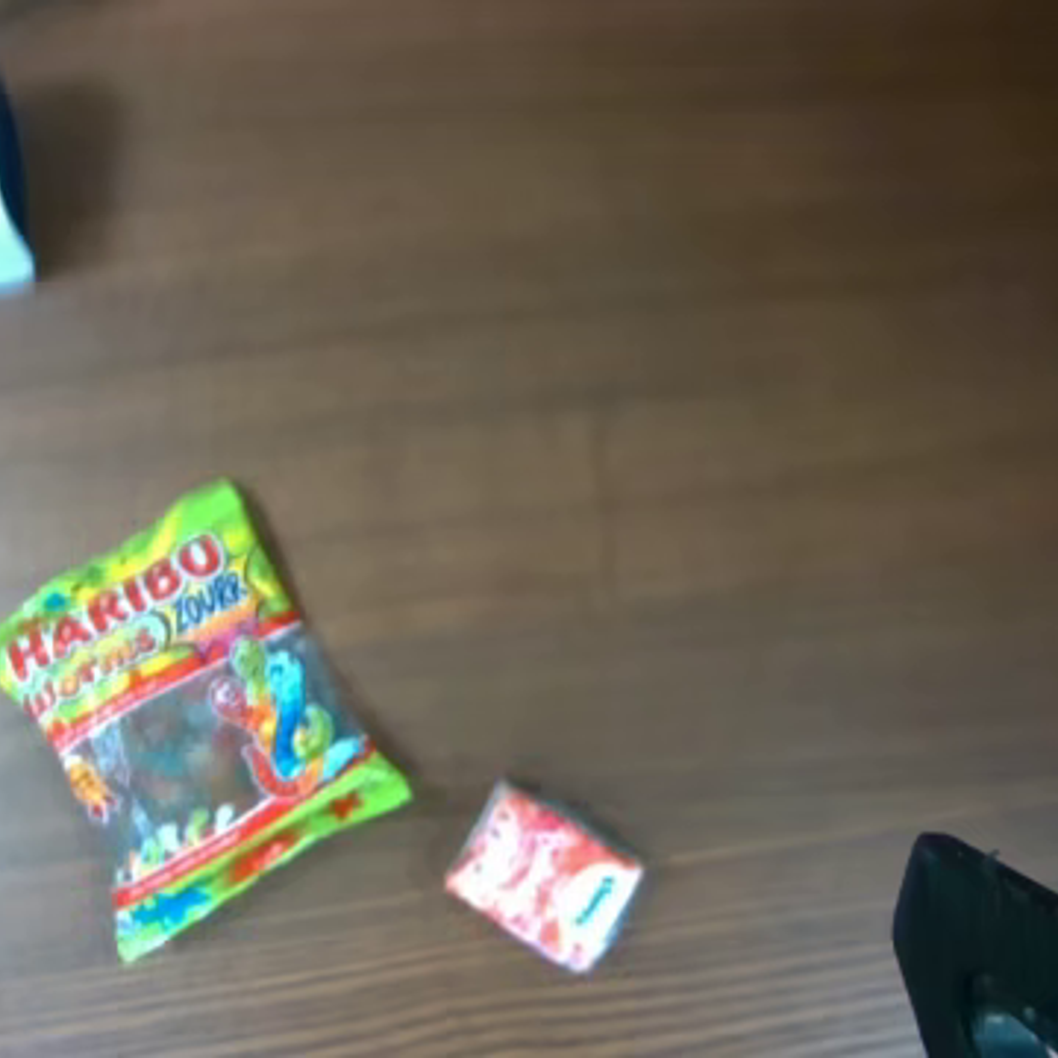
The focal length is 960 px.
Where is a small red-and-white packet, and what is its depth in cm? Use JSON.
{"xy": [542, 877], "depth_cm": 40.9}
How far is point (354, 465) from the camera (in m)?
0.481
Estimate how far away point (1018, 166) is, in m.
0.518
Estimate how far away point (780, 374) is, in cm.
49.1
